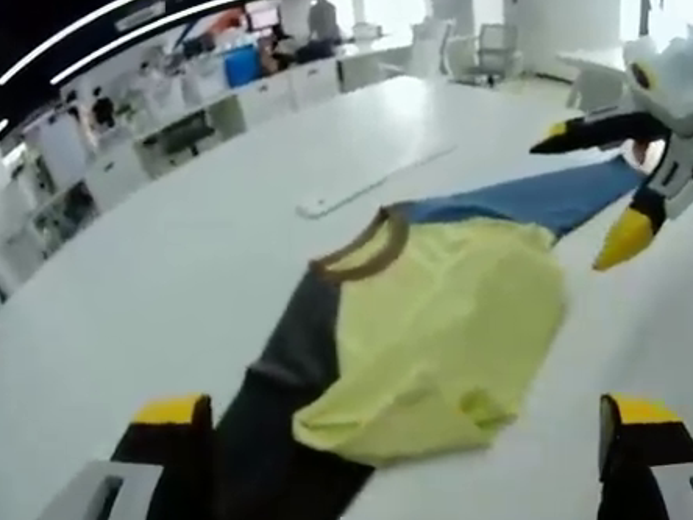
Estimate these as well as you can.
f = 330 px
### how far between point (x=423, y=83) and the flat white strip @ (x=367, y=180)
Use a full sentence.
The distance of point (x=423, y=83) from the flat white strip @ (x=367, y=180) is about 72.0 cm.

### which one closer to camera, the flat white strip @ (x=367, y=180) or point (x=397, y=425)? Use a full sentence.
Comparing how far the flat white strip @ (x=367, y=180) and point (x=397, y=425) are from the camera, the nearer is point (x=397, y=425).

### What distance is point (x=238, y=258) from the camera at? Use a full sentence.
Seen from the camera, point (x=238, y=258) lies at a depth of 43.9 cm.

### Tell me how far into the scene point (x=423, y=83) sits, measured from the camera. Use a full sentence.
In this image, the depth of point (x=423, y=83) is roughly 101.2 cm.

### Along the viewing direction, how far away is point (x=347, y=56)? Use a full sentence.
From where the picture was taken, point (x=347, y=56) is about 232.4 cm away.

